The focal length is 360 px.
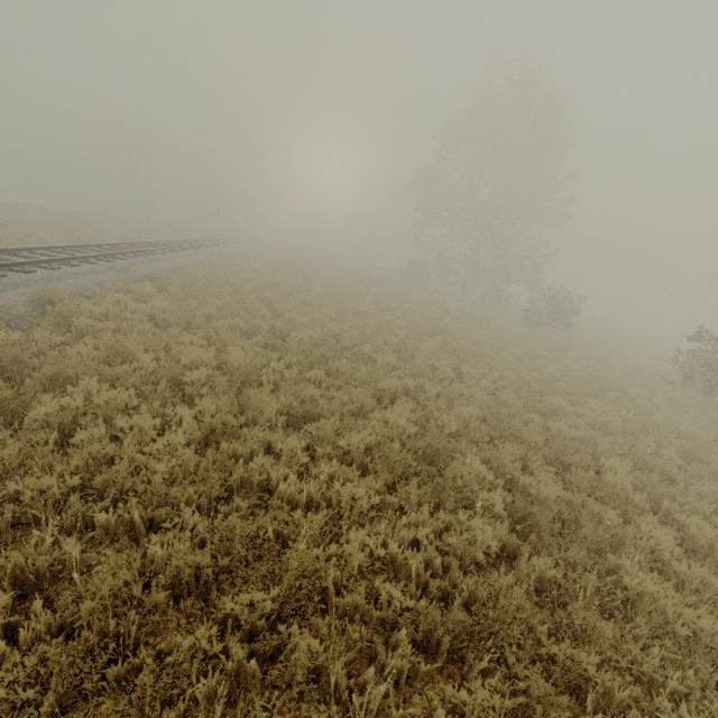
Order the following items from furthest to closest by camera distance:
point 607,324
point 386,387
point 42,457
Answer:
1. point 607,324
2. point 386,387
3. point 42,457

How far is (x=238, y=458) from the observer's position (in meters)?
5.21

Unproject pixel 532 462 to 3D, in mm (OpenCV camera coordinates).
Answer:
(3099, 1855, 6418)

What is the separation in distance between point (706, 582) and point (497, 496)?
2406 mm

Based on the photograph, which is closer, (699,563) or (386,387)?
(699,563)

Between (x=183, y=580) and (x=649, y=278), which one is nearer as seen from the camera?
(x=183, y=580)

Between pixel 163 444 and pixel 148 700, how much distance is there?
9.90 ft

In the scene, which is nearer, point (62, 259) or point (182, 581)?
point (182, 581)

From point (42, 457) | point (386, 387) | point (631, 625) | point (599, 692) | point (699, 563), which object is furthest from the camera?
point (386, 387)

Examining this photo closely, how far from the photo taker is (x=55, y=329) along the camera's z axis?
764 centimetres

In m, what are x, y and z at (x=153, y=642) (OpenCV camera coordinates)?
(-1.70, 2.35, 2.97)

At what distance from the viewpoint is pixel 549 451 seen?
681 cm

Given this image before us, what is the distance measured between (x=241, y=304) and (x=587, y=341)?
69.2ft

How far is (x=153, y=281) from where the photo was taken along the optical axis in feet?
43.9

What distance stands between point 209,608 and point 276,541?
93cm

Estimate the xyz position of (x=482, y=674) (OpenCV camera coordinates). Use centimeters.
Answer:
(112, 286, 326)

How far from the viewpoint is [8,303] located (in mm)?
8148

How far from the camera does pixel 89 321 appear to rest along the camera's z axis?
7961 millimetres

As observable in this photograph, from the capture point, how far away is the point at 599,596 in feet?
13.2

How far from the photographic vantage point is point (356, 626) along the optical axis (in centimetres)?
329

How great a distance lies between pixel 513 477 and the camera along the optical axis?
617 centimetres

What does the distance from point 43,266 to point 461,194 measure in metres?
33.9
